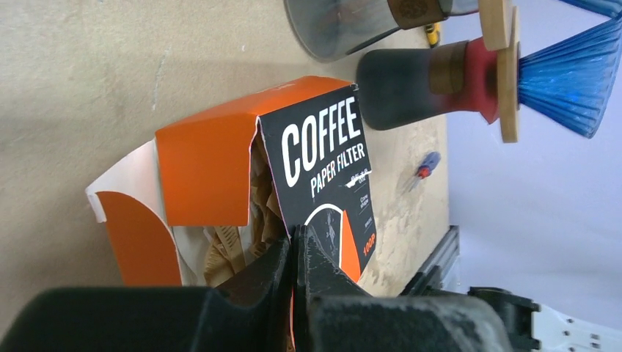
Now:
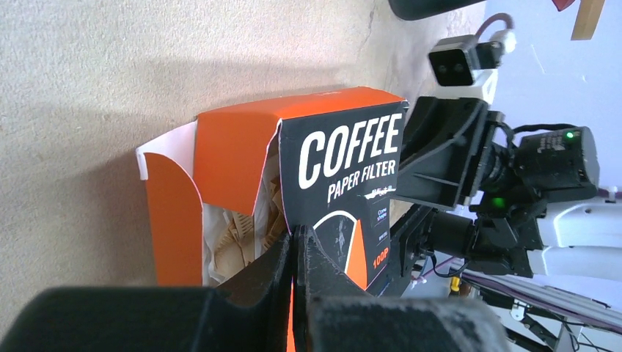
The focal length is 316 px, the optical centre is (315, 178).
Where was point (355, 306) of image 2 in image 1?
on the gripper
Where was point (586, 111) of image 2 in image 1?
[549, 186]
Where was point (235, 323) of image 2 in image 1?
on the gripper
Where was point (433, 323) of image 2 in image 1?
on the gripper
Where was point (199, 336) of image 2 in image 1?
on the gripper
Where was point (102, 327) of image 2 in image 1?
on the gripper
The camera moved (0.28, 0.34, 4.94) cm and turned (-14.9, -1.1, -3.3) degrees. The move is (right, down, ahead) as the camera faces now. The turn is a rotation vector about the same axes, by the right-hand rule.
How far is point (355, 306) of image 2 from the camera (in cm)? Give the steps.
Match in image 1: it moves with the camera, so can't triangulate
Estimated depth ~ 3.3 cm
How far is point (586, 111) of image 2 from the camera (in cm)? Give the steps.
Match in image 1: (549, 186)
Lens distortion: small
With the camera's turn undone = (549, 186) rotated by (14.9, 1.1, 3.3) degrees = (565, 116)
Parallax in x = 565 - 586 = -21 px
Pixels from centre = 565 - 315 = 250 px
Depth = (focal length * move right - pixels from centre * move ahead) / parallax = (316 * 0.28 - 250 * 4.94) / (-21) = (88.48 - 1235) / (-21) = -1146.52 / (-21) = 54.6 cm
